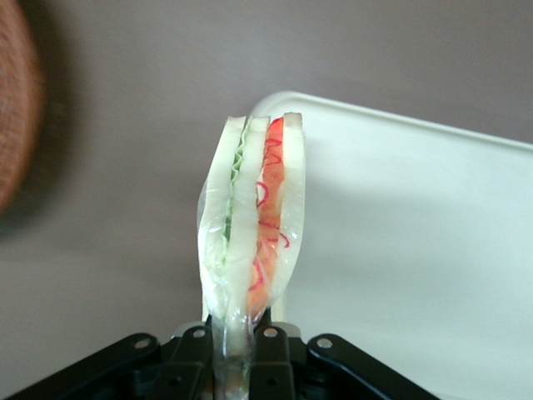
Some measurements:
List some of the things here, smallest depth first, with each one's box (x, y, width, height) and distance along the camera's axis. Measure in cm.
1. brown wicker basket: [0, 0, 44, 213]; 21.3 cm
2. white tray: [252, 92, 281, 308]; 28.5 cm

